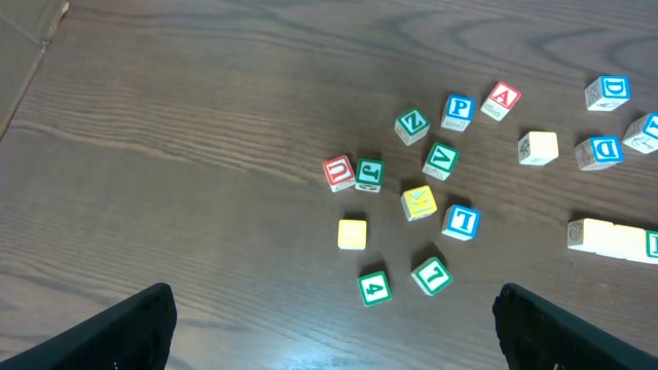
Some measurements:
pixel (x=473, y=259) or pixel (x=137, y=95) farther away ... pixel (x=137, y=95)
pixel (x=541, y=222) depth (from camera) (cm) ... 38.5
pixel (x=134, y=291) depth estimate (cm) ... 40.5
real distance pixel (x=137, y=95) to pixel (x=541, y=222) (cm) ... 56.2
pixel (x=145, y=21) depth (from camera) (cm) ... 51.7
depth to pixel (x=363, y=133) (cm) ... 43.4
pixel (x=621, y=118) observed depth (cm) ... 40.9
